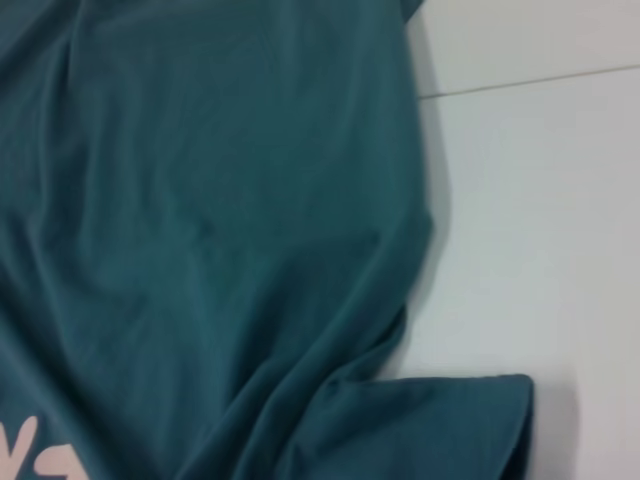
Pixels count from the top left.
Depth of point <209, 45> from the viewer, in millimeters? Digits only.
430
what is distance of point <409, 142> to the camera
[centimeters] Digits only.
30.1
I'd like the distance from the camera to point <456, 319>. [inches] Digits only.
9.5
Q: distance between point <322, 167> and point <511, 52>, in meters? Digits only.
0.119
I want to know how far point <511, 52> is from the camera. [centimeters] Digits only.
32.7
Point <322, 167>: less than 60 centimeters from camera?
yes
